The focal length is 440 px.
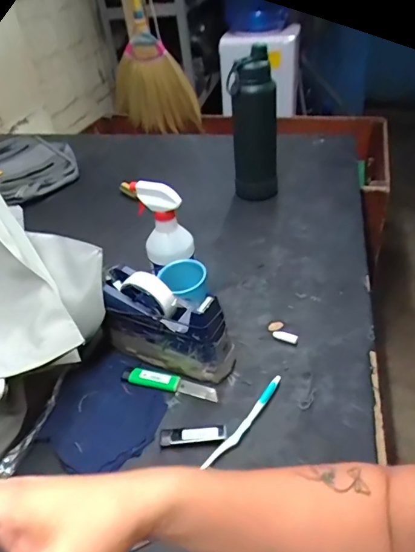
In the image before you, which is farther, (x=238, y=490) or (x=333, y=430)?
(x=333, y=430)

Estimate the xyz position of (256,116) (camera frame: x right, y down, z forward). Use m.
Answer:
(0.090, -0.293, 0.805)

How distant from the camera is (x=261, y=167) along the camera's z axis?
0.888m

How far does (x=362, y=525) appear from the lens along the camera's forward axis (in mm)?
297

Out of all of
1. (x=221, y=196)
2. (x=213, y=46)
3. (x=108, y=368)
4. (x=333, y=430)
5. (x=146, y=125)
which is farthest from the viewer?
(x=213, y=46)

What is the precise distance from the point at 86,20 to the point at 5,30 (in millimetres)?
789

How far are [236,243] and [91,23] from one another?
1.831m

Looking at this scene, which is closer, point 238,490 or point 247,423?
point 238,490

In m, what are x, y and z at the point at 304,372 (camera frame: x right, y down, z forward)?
(0.132, 0.132, 0.594)

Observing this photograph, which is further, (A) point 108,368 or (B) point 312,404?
(A) point 108,368

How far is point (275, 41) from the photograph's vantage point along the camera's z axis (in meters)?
1.790

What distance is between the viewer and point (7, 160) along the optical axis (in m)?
1.175

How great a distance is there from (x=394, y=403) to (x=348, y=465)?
4.093ft

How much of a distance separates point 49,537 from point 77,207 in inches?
39.24

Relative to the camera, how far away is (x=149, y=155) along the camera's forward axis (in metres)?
1.200

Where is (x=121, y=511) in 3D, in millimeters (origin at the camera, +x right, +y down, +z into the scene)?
(-46, 126, 234)

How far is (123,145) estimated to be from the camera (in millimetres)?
1181

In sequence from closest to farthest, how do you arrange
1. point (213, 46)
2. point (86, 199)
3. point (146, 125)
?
1. point (86, 199)
2. point (146, 125)
3. point (213, 46)

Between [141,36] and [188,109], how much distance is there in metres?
0.328

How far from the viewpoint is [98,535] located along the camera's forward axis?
0.731 feet

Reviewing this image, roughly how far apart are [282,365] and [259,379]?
0.136ft

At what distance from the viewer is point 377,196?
1.328m

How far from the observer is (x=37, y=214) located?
1103mm
